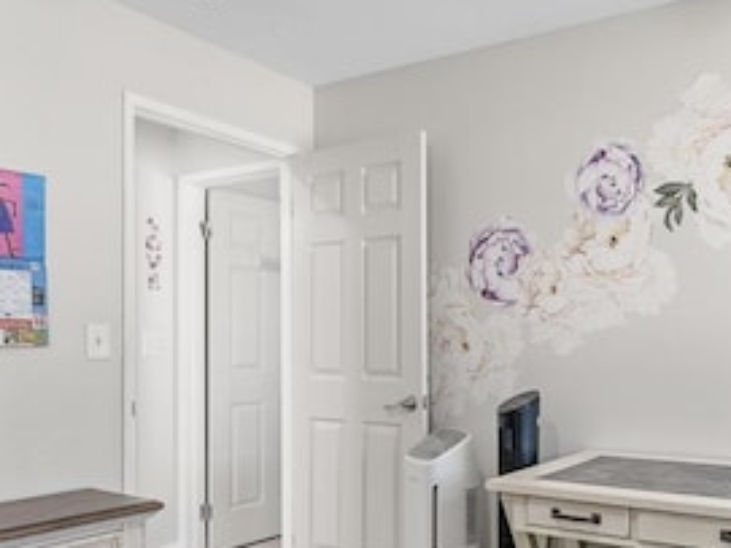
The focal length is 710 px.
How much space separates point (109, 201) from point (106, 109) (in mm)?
322

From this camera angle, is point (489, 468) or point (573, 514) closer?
point (573, 514)

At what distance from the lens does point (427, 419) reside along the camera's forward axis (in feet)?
9.40

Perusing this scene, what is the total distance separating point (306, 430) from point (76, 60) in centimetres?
165

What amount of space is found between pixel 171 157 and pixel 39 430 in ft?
6.62

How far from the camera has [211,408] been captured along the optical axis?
4253 millimetres

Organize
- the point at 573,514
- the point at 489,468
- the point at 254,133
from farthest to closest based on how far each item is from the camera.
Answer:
the point at 254,133
the point at 489,468
the point at 573,514

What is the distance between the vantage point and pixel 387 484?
3005mm

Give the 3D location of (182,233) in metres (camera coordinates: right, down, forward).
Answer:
(-0.92, -0.19, 4.32)

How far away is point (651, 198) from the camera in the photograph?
2.41 m

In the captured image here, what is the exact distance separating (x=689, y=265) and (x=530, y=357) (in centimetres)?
73

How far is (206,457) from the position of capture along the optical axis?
420 cm

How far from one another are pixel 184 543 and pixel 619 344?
2781 millimetres

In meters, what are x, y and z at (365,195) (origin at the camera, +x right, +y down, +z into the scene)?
(0.04, -0.32, 3.18)

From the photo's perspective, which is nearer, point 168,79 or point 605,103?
point 605,103

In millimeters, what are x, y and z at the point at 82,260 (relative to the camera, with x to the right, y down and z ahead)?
(-907, -21, 2798)

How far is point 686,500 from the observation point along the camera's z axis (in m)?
1.64

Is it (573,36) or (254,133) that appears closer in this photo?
(573,36)

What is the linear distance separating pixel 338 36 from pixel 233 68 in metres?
0.53

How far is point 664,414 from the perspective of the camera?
2315 mm

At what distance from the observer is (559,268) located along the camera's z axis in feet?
8.70

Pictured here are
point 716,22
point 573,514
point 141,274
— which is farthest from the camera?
point 141,274

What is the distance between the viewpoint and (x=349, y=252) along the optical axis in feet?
10.6
